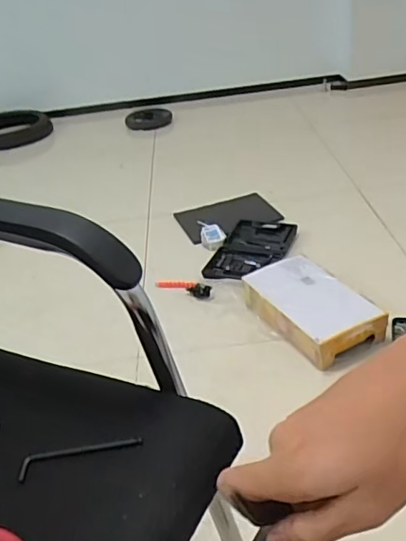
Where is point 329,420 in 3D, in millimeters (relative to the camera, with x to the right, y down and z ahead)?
(70, 83, 299)

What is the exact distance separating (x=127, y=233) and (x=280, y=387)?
4.860 ft

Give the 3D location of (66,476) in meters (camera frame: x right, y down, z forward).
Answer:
(-0.130, 0.197, 0.524)

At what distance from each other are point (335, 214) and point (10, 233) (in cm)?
167.4

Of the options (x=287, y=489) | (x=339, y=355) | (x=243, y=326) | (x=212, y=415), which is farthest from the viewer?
(x=243, y=326)

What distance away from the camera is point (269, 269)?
1.442 m

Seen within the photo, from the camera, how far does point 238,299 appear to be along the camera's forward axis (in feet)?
4.907

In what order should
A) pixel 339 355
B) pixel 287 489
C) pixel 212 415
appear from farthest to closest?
pixel 339 355
pixel 212 415
pixel 287 489

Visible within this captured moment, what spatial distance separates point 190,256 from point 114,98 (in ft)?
4.545

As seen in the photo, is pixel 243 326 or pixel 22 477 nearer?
pixel 22 477

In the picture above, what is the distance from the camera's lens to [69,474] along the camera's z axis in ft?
1.726

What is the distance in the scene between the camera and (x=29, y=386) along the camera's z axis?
65.6 cm

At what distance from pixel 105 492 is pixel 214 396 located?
86.5cm

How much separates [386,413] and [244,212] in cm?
177.1

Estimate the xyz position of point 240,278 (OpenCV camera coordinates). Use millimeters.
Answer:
(107, 22, 1527)

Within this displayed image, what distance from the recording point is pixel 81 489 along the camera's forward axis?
0.509m

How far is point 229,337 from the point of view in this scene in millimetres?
1372

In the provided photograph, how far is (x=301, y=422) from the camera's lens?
31.0cm

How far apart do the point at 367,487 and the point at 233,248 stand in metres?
1.456

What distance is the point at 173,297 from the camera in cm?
158.1

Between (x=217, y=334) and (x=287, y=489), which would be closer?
(x=287, y=489)

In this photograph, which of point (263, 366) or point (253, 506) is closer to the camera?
point (253, 506)

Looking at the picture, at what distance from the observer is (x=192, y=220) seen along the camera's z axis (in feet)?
6.238
